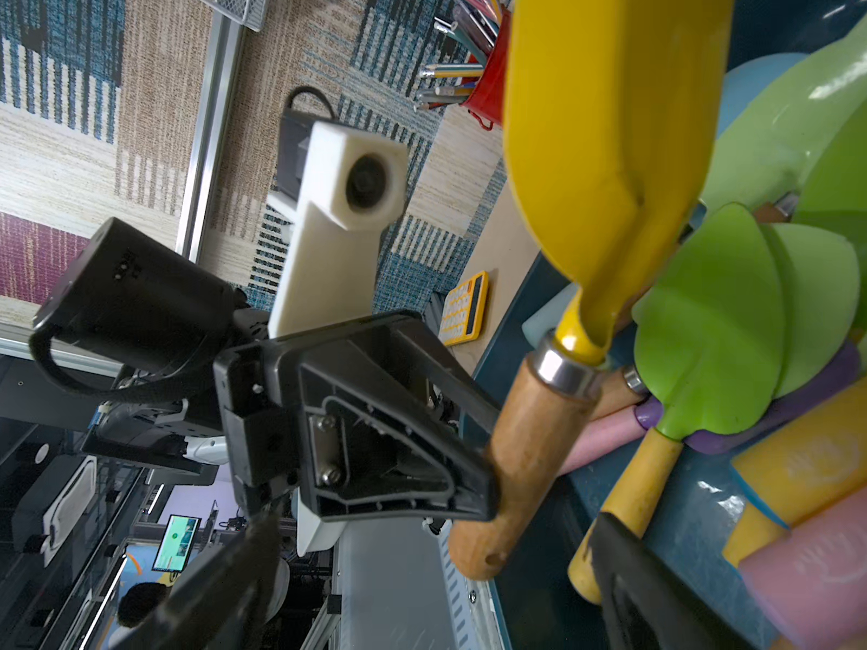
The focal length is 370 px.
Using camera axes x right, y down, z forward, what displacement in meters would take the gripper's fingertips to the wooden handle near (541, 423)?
(0.029, -0.024, 0.007)
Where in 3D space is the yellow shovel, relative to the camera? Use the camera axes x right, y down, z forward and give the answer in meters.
(0.032, -0.031, 0.068)
